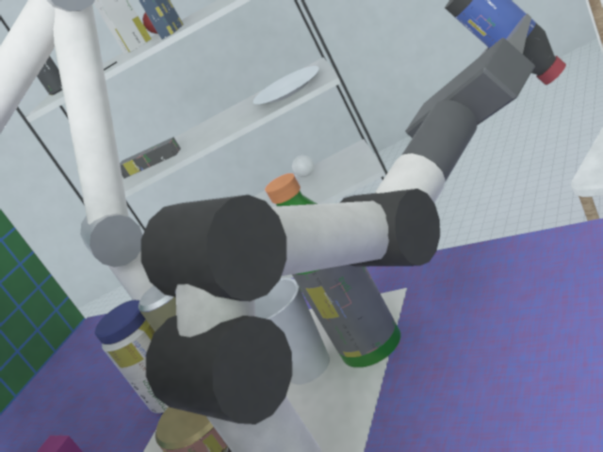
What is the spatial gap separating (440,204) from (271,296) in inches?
86.42

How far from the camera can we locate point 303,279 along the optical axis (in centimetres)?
64.0

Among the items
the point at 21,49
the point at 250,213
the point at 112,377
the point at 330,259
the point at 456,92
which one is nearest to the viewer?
the point at 250,213

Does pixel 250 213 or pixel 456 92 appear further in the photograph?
pixel 456 92

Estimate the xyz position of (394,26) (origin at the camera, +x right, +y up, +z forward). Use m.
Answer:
(0.454, 0.974, 3.381)

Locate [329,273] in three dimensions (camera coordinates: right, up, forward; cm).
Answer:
(2.5, -4.3, 63.1)

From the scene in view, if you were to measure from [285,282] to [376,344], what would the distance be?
0.113m

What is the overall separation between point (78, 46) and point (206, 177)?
9.221ft

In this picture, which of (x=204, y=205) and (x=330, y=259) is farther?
(x=330, y=259)

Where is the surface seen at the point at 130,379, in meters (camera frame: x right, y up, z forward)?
(-0.188, -0.169, 0.758)

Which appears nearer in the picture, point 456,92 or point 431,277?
point 456,92

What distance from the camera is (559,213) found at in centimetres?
237.6

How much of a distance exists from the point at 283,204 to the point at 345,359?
0.176 meters

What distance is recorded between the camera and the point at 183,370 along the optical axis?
41.6cm

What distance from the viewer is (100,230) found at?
2.673 feet

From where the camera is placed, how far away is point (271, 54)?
336.8 centimetres

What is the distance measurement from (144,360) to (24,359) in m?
0.405

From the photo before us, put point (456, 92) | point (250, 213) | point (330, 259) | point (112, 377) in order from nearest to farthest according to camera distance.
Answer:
point (250, 213) < point (330, 259) < point (456, 92) < point (112, 377)

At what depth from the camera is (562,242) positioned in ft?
2.293

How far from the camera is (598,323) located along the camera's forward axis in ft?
1.911

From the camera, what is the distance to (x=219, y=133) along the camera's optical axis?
1.870m

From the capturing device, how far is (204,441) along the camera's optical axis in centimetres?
65.9

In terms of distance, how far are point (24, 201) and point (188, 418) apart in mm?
3134
